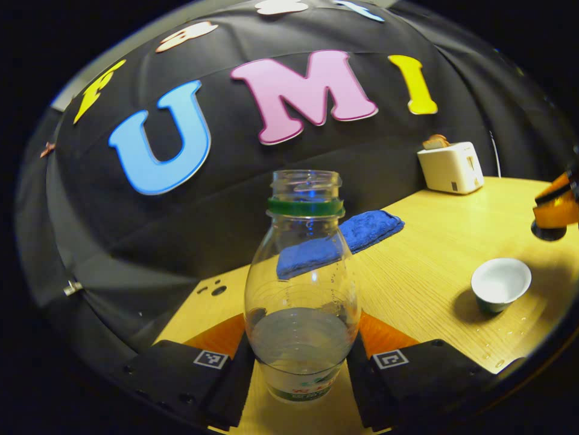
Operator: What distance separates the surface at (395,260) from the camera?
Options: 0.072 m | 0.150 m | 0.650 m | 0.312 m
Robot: 0.312 m
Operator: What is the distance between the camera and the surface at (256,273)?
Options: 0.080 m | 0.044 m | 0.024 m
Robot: 0.080 m
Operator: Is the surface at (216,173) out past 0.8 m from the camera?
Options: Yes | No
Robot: No
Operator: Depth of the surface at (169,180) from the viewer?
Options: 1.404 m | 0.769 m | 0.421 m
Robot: 0.421 m
